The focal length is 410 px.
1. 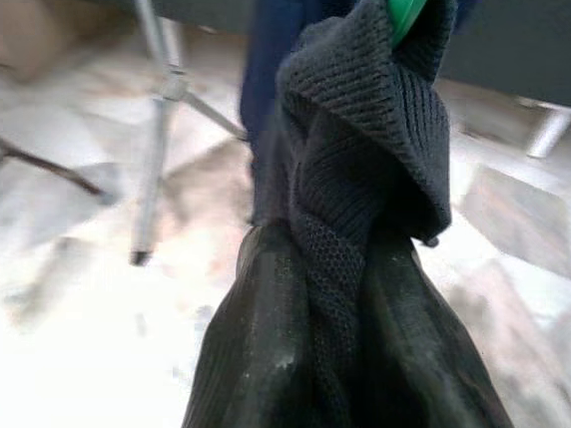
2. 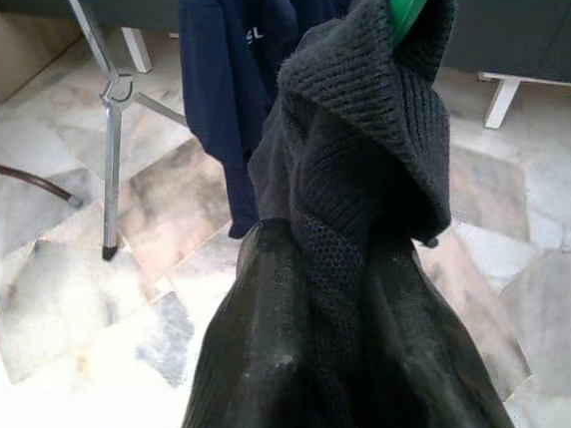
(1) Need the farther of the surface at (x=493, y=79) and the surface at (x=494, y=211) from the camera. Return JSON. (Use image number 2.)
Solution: {"answer": "surface at (x=493, y=79)"}
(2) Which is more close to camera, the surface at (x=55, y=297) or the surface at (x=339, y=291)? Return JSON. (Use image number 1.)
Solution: {"answer": "surface at (x=339, y=291)"}
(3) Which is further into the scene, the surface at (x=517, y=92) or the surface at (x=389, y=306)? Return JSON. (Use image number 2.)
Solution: {"answer": "surface at (x=517, y=92)"}
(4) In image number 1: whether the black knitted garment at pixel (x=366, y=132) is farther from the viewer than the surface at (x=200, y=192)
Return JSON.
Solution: {"answer": false}
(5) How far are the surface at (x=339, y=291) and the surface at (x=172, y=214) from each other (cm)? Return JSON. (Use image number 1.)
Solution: {"answer_cm": 91}
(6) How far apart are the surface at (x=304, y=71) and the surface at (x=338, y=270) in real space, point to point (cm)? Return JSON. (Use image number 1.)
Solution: {"answer_cm": 3}
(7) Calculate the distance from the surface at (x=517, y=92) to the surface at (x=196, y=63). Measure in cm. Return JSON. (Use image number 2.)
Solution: {"answer_cm": 114}
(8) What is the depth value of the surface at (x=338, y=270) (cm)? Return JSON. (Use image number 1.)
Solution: {"answer_cm": 6}
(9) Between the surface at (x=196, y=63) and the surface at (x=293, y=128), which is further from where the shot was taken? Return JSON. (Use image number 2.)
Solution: {"answer": "surface at (x=196, y=63)"}
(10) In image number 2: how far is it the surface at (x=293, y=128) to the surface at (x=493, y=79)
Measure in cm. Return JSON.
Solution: {"answer_cm": 138}
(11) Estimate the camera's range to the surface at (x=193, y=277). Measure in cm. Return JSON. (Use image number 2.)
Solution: {"answer_cm": 89}
